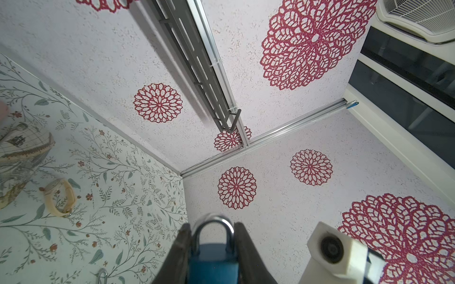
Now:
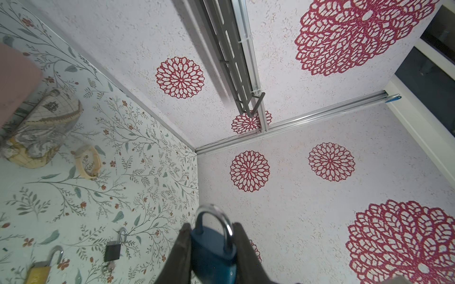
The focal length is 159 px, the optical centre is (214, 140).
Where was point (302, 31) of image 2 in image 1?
[265, 53]
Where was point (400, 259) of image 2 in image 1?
[389, 253]
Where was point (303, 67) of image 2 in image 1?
[272, 84]
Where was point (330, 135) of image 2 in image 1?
[306, 142]
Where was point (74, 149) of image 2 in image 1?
[44, 185]
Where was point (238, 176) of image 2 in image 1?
[226, 195]
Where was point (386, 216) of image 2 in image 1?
[368, 212]
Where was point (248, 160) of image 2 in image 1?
[234, 176]
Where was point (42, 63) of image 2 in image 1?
[8, 98]
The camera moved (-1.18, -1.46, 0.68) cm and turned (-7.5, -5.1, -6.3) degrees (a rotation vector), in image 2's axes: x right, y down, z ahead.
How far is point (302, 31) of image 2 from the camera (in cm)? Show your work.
Same point in image 1: (265, 53)
Lens distortion: small, but non-square pixels can throw off triangulation
Depth by eye ≈ 46.3 cm
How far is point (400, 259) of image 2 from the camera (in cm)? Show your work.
Same point in image 1: (389, 253)
Lens distortion: small, but non-square pixels can throw off triangulation
Depth by eye ≈ 51.3 cm
